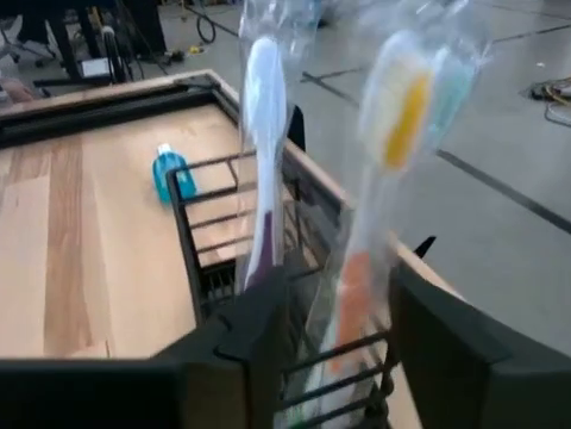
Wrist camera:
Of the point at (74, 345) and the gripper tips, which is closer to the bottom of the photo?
the point at (74, 345)
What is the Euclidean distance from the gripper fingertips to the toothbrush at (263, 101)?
5.9 cm
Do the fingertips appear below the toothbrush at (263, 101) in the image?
yes
